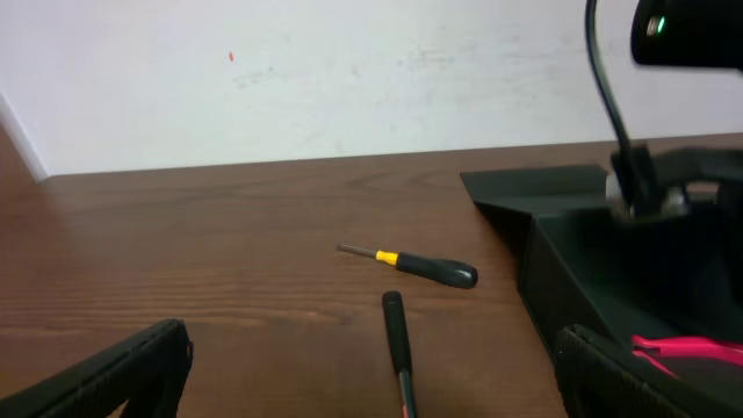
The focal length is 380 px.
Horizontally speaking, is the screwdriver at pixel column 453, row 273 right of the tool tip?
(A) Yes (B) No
(A) Yes
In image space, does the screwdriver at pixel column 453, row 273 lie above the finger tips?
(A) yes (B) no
(A) yes
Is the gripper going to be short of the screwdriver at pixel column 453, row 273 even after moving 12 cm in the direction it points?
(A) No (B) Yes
(B) Yes
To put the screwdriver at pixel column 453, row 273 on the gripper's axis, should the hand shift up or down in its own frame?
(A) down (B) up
(A) down
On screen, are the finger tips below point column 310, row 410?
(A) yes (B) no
(B) no
